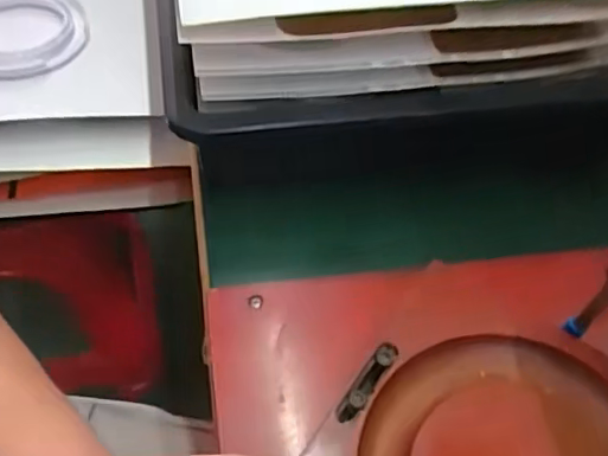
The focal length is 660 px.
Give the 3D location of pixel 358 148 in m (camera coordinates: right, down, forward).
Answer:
(0.035, -0.051, 0.433)

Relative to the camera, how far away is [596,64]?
0.427 metres

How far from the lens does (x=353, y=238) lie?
1.736 feet

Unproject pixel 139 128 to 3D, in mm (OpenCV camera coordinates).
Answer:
(-146, -87, 581)

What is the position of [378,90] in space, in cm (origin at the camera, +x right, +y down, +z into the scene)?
(4.6, -8.5, 41.5)

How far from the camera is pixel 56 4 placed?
645 mm

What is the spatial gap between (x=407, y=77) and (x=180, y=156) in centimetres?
25.2

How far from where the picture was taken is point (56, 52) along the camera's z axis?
0.597m

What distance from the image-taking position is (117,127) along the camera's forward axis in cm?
57.9

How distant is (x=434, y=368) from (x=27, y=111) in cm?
43.5

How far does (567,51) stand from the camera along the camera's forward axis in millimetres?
412

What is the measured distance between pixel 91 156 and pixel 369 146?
276mm

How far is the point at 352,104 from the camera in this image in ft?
1.325

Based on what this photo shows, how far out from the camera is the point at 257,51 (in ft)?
1.271

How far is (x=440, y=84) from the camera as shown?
42.1 cm
